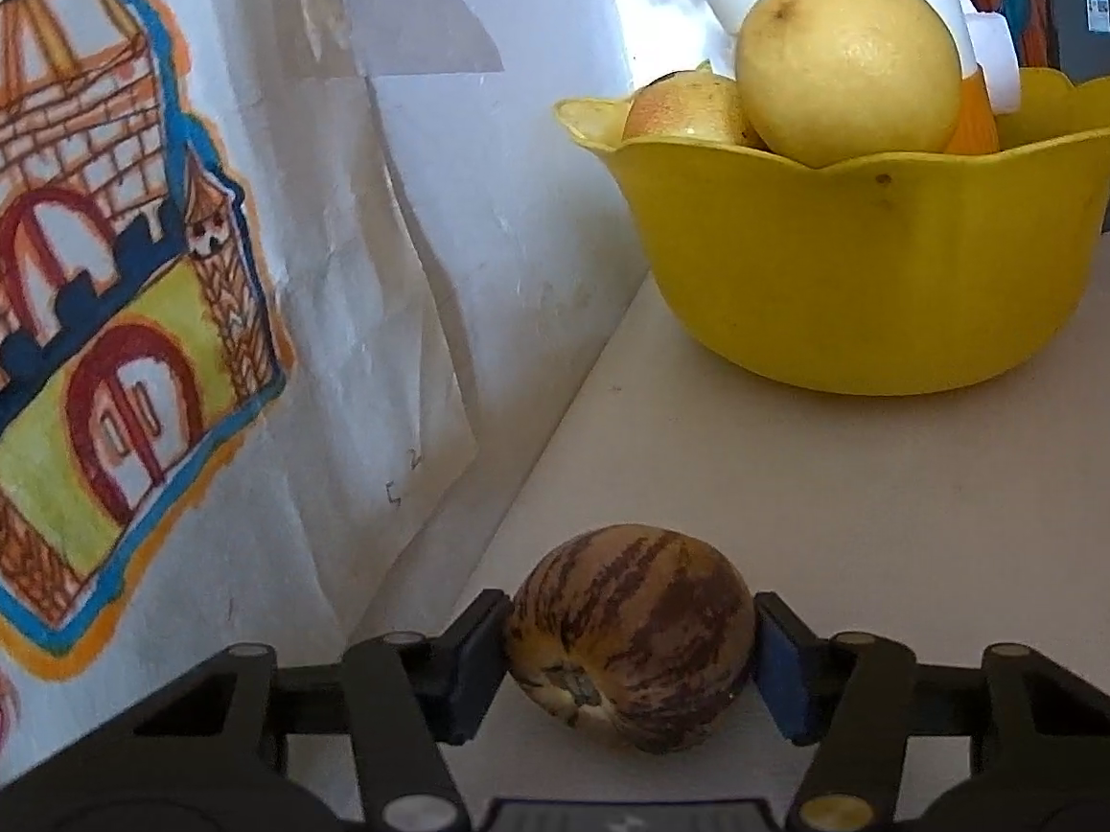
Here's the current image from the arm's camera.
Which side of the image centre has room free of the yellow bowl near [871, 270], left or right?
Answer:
Left.
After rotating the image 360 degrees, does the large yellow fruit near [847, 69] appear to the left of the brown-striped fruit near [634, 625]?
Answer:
No.
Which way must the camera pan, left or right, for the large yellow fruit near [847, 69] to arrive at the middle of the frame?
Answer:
Right.
